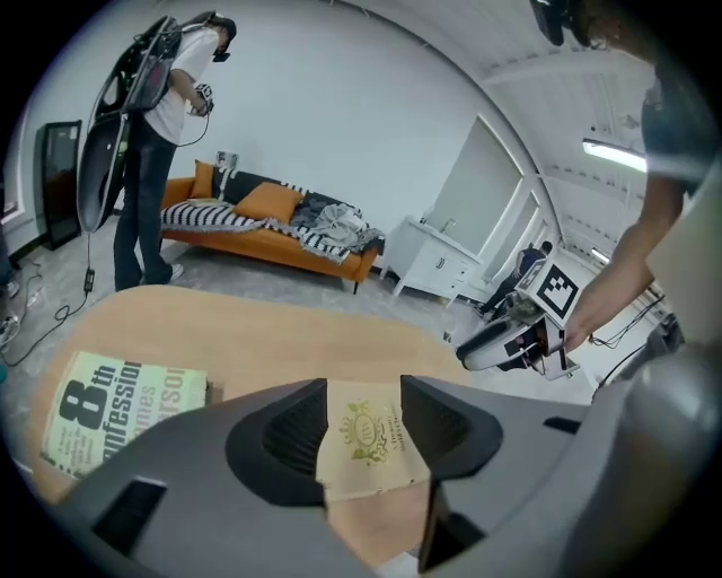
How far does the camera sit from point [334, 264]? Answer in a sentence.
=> That's 4.0 feet.
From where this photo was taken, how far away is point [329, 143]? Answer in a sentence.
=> It's about 4.1 feet away.
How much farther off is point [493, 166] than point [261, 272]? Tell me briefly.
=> Something like 1.8 feet.
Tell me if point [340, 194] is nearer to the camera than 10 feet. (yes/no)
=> Yes
